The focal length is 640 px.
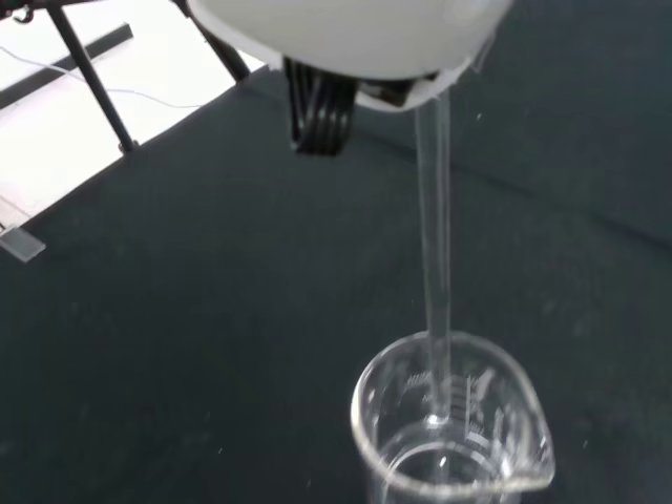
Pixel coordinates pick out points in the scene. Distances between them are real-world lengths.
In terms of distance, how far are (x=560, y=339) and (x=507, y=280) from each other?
0.171 ft

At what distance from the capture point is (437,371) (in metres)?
0.275

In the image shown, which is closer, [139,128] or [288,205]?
[288,205]

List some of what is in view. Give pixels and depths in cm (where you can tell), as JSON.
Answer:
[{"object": "rod", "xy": [433, 273], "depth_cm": 41.6}, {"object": "beaker", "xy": [454, 433]}]

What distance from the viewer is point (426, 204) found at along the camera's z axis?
18.20 inches

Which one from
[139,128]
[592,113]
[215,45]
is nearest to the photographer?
[592,113]

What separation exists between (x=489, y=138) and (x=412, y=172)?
0.242 ft

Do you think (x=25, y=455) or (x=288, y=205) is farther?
(x=288, y=205)

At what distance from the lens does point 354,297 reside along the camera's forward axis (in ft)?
1.345

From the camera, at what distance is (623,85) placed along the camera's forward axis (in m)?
0.541

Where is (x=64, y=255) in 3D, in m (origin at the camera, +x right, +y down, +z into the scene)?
(-0.200, 0.002, 0.471)

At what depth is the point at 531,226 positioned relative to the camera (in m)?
0.438

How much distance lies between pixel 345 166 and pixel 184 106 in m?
1.632

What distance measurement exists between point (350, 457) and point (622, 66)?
426mm

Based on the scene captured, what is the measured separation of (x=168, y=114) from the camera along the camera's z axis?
198.6 centimetres

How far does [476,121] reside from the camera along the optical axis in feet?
1.741

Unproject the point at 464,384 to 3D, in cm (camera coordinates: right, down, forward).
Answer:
(5.4, 5.7, 27.6)

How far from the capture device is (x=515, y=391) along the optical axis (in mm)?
248
